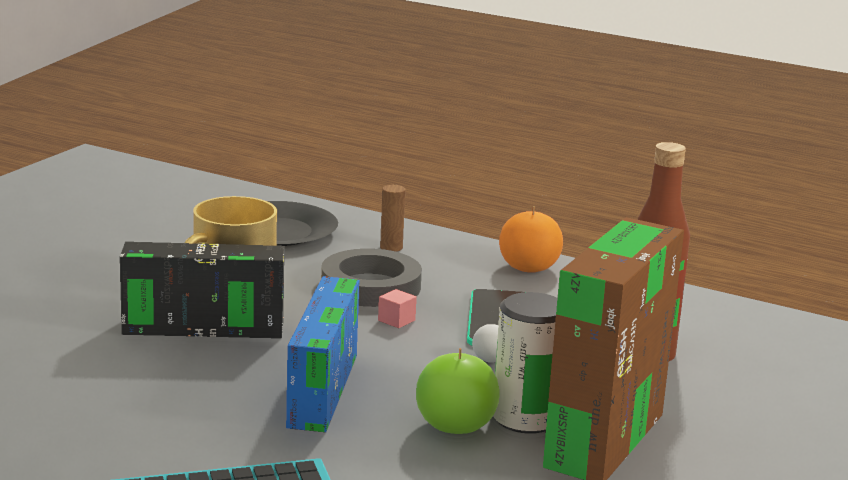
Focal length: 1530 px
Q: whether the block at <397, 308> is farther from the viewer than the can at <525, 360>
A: yes
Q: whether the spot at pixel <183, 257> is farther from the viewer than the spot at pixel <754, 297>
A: no
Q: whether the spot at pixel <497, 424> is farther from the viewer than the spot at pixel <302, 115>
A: no
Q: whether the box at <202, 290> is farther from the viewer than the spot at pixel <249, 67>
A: no
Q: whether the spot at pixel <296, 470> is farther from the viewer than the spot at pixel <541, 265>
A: no
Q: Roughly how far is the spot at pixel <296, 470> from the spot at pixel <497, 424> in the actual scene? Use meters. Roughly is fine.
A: approx 0.2 m
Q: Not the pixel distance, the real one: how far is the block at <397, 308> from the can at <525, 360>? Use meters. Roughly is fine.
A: About 0.3 m, straight-line.
